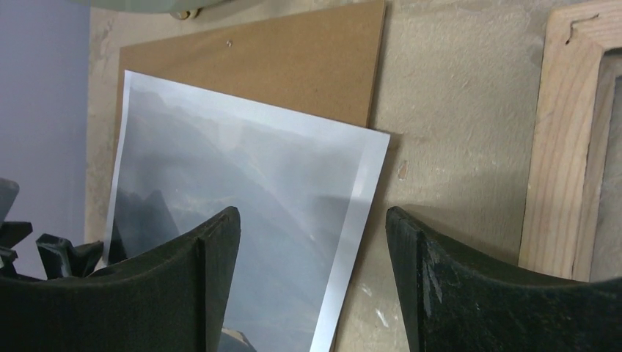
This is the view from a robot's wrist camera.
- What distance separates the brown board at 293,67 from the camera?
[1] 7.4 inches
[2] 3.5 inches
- 1
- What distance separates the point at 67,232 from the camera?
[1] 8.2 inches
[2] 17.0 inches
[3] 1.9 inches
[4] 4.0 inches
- 2
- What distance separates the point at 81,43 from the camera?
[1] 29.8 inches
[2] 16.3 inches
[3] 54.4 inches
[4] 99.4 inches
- 2
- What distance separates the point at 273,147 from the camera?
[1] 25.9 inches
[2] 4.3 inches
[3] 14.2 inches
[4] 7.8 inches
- 4
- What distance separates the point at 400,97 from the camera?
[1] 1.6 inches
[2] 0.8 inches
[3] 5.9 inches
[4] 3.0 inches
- 3
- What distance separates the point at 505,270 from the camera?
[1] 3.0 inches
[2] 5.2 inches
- 1
